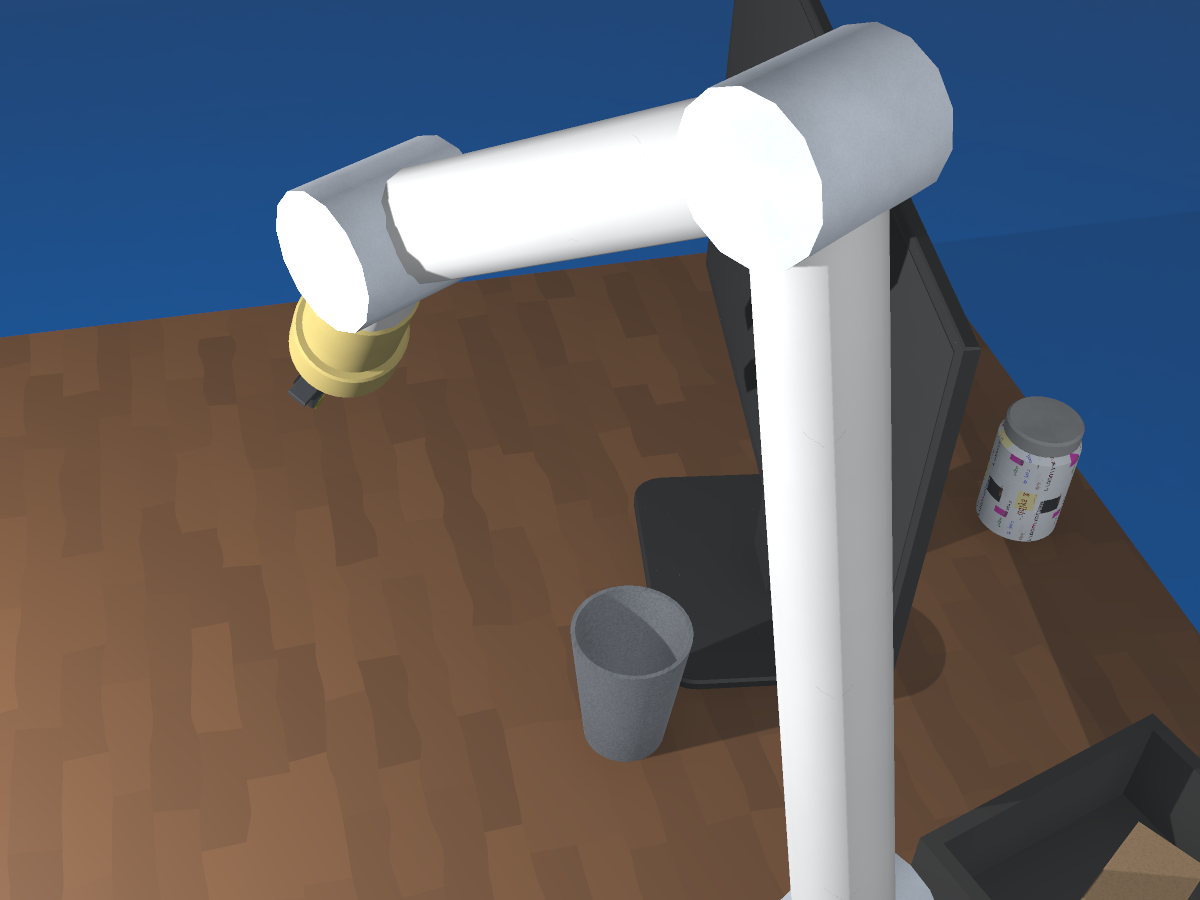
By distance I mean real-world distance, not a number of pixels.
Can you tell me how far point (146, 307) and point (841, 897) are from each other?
239.5cm

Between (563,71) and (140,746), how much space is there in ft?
9.313

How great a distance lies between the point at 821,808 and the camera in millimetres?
680

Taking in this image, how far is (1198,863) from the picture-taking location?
876 mm

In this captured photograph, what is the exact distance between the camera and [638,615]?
1.015 meters

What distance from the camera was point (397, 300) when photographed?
2.149 feet

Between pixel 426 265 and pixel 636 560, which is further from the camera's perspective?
pixel 636 560

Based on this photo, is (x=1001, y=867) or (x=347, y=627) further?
(x=347, y=627)

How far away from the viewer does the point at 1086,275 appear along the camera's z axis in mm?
3042

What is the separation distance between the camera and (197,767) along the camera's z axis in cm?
100.6

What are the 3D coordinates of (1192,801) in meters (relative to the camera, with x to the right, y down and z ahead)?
(0.387, 0.230, 0.957)

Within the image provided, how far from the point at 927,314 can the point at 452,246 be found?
0.760 feet

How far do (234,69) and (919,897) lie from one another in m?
3.201

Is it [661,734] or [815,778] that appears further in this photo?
[661,734]

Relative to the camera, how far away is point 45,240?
2986 mm

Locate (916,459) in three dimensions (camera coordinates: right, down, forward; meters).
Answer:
(0.155, 0.005, 0.719)

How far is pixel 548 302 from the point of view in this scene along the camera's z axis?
1419mm

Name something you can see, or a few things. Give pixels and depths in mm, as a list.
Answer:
- cup (630, 648): 1034 mm
